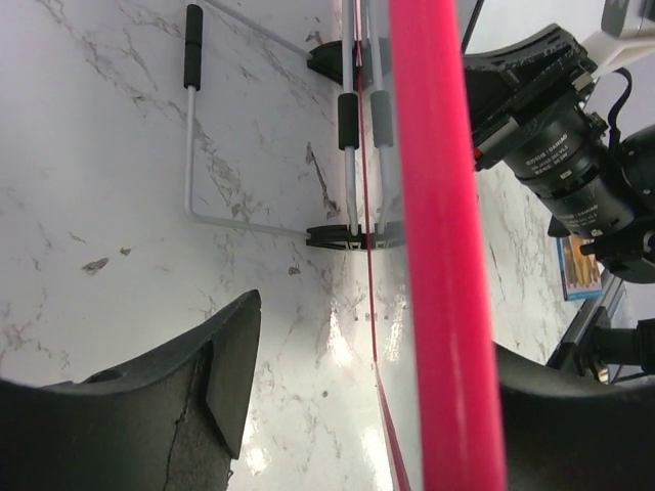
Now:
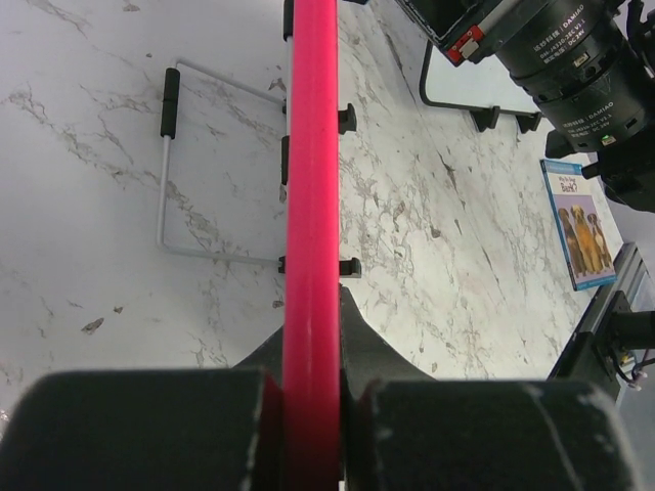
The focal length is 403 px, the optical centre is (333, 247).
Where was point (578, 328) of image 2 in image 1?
[564, 338]
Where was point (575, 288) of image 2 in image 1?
[566, 298]
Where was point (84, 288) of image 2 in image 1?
[89, 222]
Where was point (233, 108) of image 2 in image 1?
[268, 53]
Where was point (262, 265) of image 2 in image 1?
[282, 227]
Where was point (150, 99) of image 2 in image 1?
[183, 23]
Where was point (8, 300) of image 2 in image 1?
[0, 221]
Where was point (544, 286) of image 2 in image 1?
[540, 292]
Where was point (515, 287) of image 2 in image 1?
[515, 289]
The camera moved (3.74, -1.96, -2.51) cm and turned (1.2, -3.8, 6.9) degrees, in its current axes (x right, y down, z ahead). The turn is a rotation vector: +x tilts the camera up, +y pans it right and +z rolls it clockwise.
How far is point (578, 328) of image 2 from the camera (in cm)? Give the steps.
Match in image 1: (564, 338)
Lens distortion: small
Corrected for the turn = (564, 338) rotated by (-1.2, 3.8, -6.9) degrees = (612, 320)
Parallax in x = 612 - 578 = 34 px
Pixels from centre = 612 - 333 = 279 px
Depth = (focal length * move right - pixels from centre * move ahead) / parallax = (403 * 3.74 - 279 * (-2.51)) / 34 = (1507.22 - (-700.29)) / 34 = 2207.51 / 34 = 64.9 cm
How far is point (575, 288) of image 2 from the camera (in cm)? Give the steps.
Match in image 1: (566, 298)
Lens distortion: small
Corrected for the turn = (566, 298) rotated by (-1.2, 3.8, -6.9) degrees = (609, 278)
Parallax in x = 609 - 575 = 34 px
Pixels from centre = 609 - 333 = 276 px
Depth = (focal length * move right - pixels from centre * move ahead) / parallax = (403 * 3.74 - 276 * (-2.51)) / 34 = (1507.22 - (-692.76)) / 34 = 2199.98 / 34 = 64.7 cm
